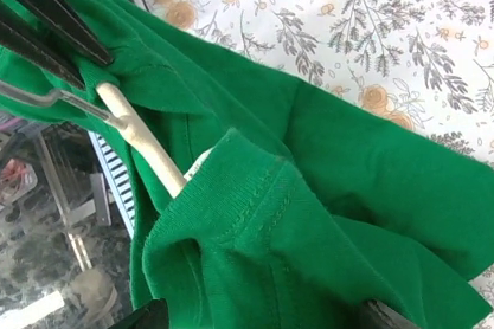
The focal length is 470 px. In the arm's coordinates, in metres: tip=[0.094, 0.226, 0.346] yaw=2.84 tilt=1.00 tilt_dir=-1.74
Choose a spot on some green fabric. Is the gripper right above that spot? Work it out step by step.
Green fabric: pixel (276, 199)
Spot straight below the gripper: (261, 292)
Offset right in the picture ≈ 0.008 m
Offset up in the picture ≈ 0.028 m
Picture right, in the arm's axes = (cos(yaw), sin(yaw)) = (cos(2.84), sin(2.84)) = (-0.955, 0.297)
Picture up, in the arm's axes = (-sin(yaw), cos(yaw)) = (-0.297, -0.955)
Move = offset right × picture right + offset up × picture up = 0.008 × (-0.955, 0.297) + 0.028 × (-0.297, -0.955) = (-0.016, -0.024) m
Target = tip + move = (0.094, 0.226) + (-0.016, -0.024) = (0.078, 0.202) m
Length of the move = √((-0.016)² + (-0.024)²) = 0.029 m
Lined up (within 0.02 m)? 0.029 ≥ 0.02, so no
